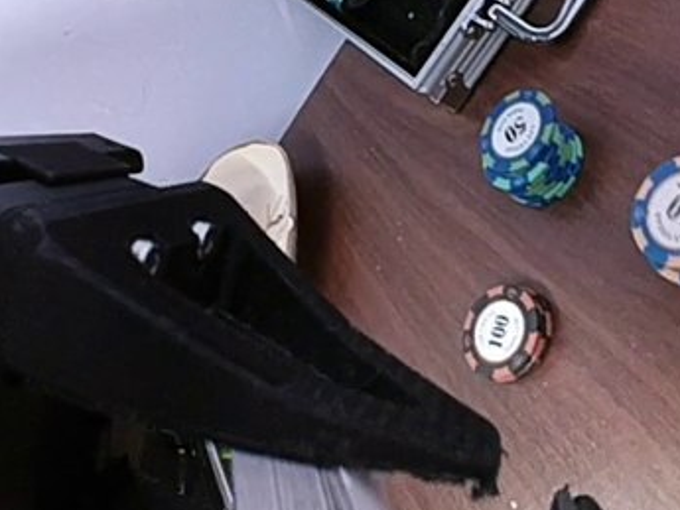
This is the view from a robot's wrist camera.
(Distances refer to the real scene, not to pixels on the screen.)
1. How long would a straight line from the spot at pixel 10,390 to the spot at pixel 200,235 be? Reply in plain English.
Straight-line distance, the spot at pixel 10,390 to the spot at pixel 200,235: 4 centimeters.
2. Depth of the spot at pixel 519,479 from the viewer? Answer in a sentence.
Seen from the camera, the spot at pixel 519,479 lies at a depth of 25 centimeters.
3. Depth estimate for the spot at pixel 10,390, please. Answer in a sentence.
The spot at pixel 10,390 lies at roughly 10 centimeters from the camera.
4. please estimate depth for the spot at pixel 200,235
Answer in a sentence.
The estimated depth of the spot at pixel 200,235 from the camera is 12 centimeters.
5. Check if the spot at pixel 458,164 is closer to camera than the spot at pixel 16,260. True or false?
false
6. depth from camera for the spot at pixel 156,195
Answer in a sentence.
The spot at pixel 156,195 has a depth from the camera of 11 centimeters.
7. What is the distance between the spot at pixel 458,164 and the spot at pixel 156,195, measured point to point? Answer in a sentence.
Measured in 3D, the distance from the spot at pixel 458,164 to the spot at pixel 156,195 is 25 centimeters.
